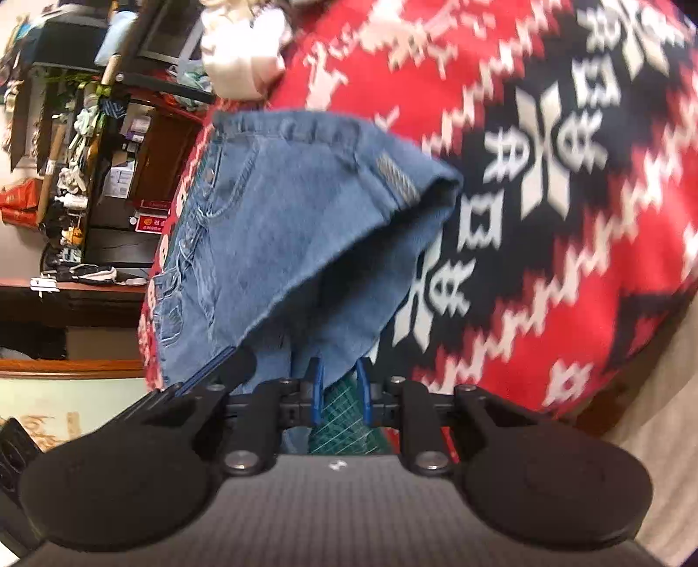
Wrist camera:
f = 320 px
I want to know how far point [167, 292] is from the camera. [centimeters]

It's about 46.5 cm away.

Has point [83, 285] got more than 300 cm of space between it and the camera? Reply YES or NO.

NO

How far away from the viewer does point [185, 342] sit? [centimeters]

39.2 cm.

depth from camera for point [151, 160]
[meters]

Around 1.297 m.

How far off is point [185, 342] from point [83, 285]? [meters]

About 1.636 m, straight-line.

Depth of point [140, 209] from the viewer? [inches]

I'd estimate 62.2 in.

